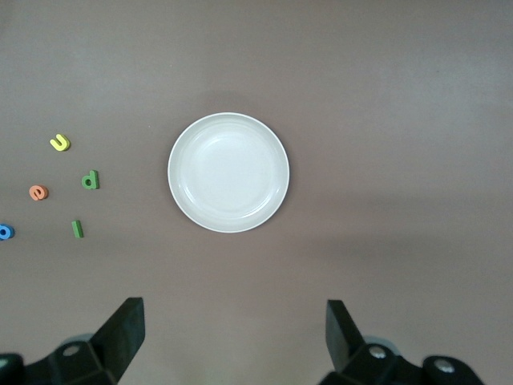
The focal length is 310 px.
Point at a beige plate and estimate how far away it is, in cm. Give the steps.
Location: (228, 172)
Edges: (167, 172), (289, 172)
Size in the image = 289 - 167 = 122 px
Physical size ~ 20.1 cm
Depth = focal length * physical size / size in the image = 310 * 20.1 / 122 = 51.1 cm
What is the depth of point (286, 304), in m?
0.583
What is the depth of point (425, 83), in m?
0.503
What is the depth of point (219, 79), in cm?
50.1
